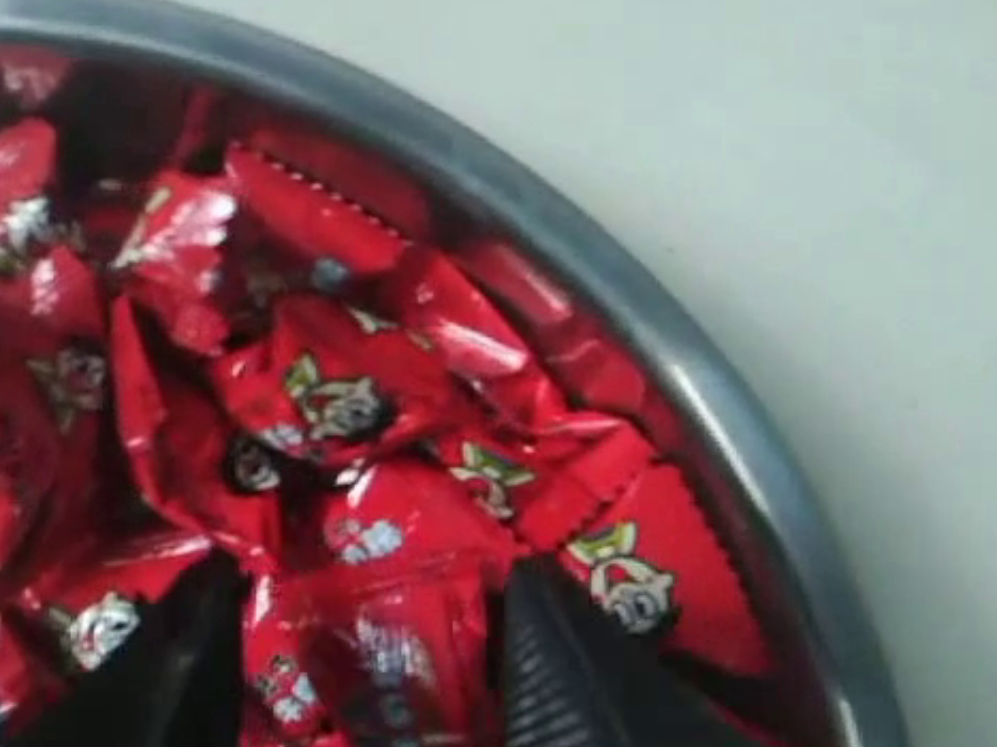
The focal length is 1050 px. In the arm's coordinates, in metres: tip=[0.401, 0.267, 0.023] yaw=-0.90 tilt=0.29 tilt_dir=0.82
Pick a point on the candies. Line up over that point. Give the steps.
Candies: pixel (323, 402)
Going straight down, the gripper lands at: (380, 584)
Error right in the picture ≈ -0.008 m
Error up in the picture ≈ 0.025 m
Picture right, in the arm's axes = (cos(yaw), sin(yaw)) = (cos(-0.90), sin(-0.90)) = (0.622, -0.783)
Picture up, in the arm's axes = (-sin(yaw), cos(yaw)) = (0.783, 0.622)
Move = error right * picture right + error up * picture up = -0.008 * (0.622, -0.783) + 0.025 * (0.783, 0.622) = (0.015, 0.022) m
Goal = tip + move = (0.401, 0.267) + (0.015, 0.022) = (0.416, 0.289) m
Length of the move = sqrt(0.015^2 + 0.022^2) = 0.027 m
Lined up to begin with (within 0.02 m)? 0.027 >= 0.02, so no
